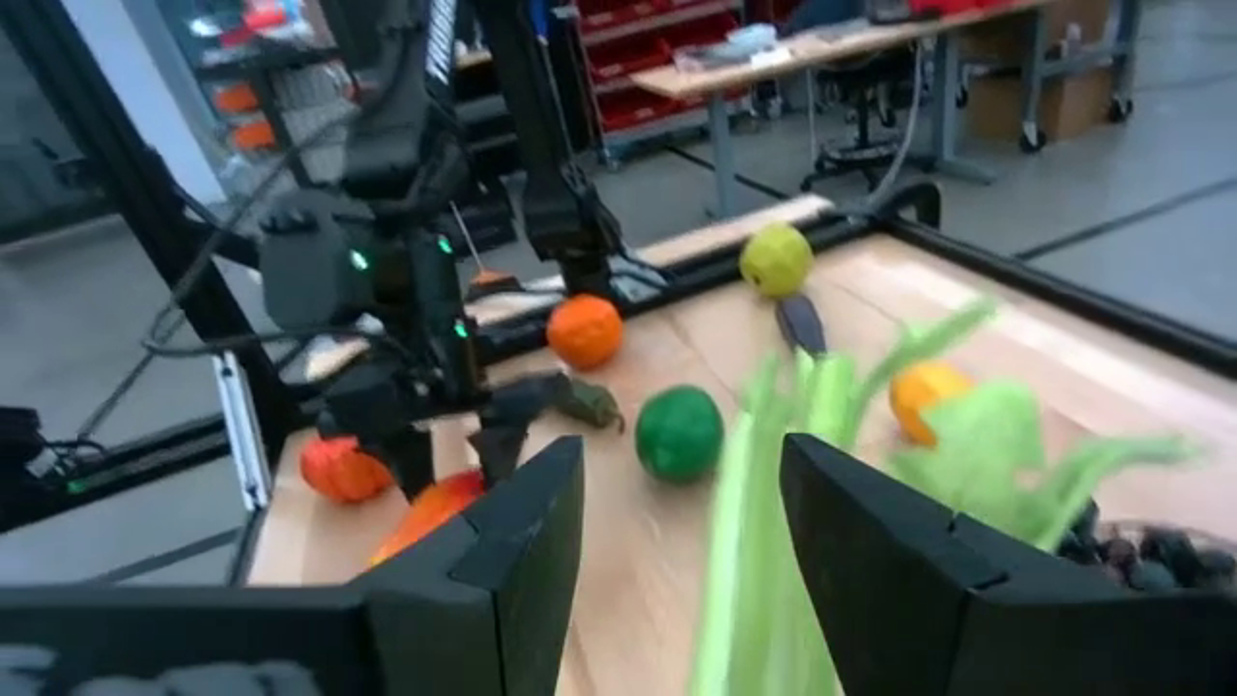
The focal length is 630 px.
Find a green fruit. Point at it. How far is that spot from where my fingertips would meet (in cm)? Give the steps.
Where the fingertips would meet: at (681, 458), depth: about 10.9 cm
Green fruit: at (681, 428), depth: about 43.4 cm
Forward = object depth - fingertip depth = 43.4 - 10.9 = 32.5 cm
Right of the fingertips: about 3.1 cm
Down from the fingertips: about 3.5 cm
Total distance = sqrt(forward^2 + right^2 + down^2) = sqrt(32.5^2 + 3.1^2 + 3.5^2) = 32.8 cm
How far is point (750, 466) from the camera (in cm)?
19.7
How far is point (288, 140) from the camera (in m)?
2.145
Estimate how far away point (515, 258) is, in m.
3.230
